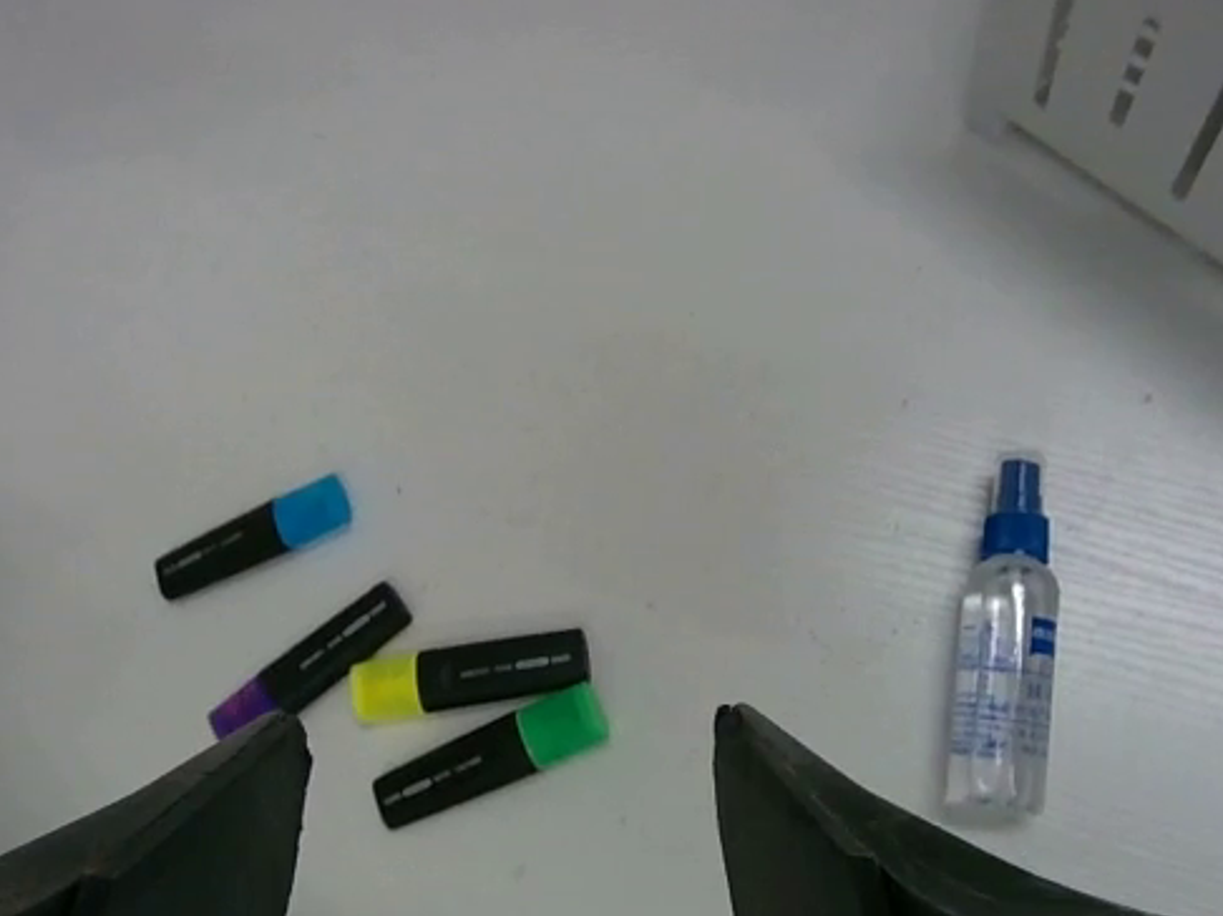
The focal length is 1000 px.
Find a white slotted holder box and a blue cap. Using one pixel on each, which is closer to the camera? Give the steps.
White slotted holder box: at (1196, 101), depth ≈ 31.3 cm
Blue cap: at (313, 512), depth ≈ 45.7 cm
Compare the depths: 31.3 < 45.7
Closer to the camera: white slotted holder box
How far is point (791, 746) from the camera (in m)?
0.123
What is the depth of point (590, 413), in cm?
44.1
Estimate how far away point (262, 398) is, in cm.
49.8
